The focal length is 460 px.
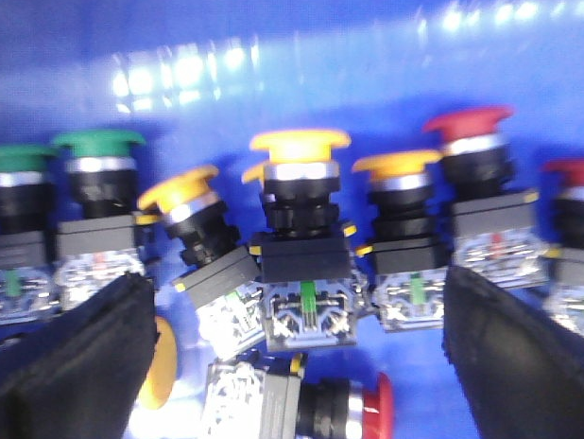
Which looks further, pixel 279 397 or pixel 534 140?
pixel 534 140

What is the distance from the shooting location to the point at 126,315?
93mm

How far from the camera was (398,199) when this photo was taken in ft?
0.640

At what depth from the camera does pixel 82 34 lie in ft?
0.760

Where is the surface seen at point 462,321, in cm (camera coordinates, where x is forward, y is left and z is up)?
(10.1, -3.6, -2.2)

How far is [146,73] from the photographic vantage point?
23.0 centimetres

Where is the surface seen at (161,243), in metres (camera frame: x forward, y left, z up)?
(0.220, 0.062, -0.011)

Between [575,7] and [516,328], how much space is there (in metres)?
0.207

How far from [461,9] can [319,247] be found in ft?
0.473

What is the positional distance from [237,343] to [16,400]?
0.138 meters

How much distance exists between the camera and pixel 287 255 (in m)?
0.167

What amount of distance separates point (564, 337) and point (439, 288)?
120mm

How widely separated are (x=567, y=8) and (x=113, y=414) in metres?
0.252

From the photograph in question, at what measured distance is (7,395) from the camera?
0.210 feet

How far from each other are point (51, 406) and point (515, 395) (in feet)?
0.249

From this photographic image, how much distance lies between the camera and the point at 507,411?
0.281 ft

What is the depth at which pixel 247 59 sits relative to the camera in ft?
0.748

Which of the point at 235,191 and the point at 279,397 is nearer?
the point at 279,397

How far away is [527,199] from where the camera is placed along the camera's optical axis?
7.53 inches

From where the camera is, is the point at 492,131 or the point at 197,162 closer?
the point at 492,131

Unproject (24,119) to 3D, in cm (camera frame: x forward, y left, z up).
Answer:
(23.1, 13.3, 5.0)
